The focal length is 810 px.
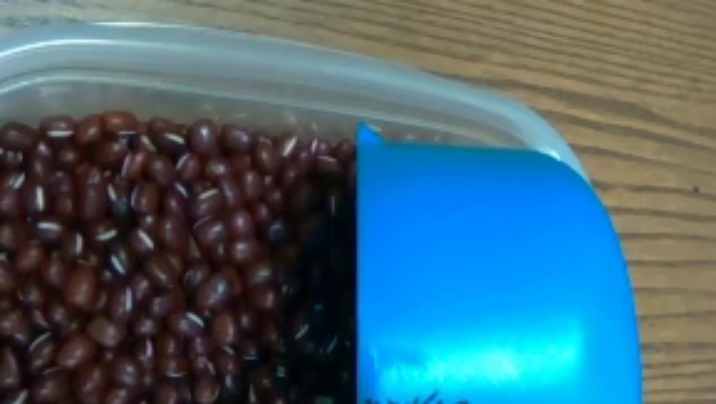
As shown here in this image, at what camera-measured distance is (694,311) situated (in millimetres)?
304

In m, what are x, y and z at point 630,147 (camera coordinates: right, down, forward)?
(0.102, -0.021, 0.296)

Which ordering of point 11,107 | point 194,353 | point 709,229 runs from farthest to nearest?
point 709,229, point 194,353, point 11,107

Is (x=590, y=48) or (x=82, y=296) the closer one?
(x=82, y=296)

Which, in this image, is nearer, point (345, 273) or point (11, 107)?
point (11, 107)

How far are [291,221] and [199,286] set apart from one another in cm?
2.6

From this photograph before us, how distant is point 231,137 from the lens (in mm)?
178

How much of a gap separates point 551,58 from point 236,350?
0.544ft

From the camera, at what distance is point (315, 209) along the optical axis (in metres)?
0.185

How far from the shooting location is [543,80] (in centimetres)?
27.9

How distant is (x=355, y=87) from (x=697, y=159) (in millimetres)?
198

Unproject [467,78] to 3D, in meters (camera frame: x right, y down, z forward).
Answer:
(0.036, -0.041, 0.264)

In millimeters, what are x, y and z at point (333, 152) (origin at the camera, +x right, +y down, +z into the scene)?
(-6, -12, 189)

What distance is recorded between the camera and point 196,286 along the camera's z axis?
6.68 inches

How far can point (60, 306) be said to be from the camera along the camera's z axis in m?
0.163

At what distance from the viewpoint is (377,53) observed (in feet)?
0.824

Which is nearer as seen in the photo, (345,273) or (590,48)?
(345,273)

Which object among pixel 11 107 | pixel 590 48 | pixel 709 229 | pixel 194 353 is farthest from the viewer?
pixel 709 229

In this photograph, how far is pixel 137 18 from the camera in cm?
21.9

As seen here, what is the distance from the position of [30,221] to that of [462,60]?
15.1cm

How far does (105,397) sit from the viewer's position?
0.163 metres
